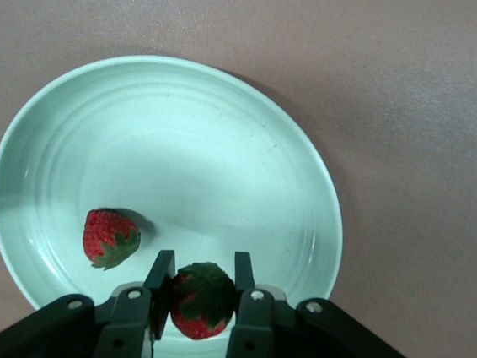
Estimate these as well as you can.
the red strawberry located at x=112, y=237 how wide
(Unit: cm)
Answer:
3.1cm.
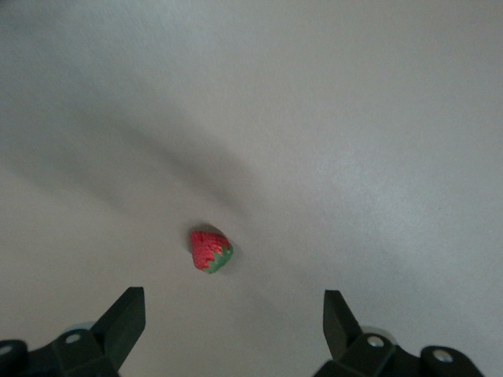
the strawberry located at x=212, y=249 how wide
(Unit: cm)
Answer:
3.2cm.
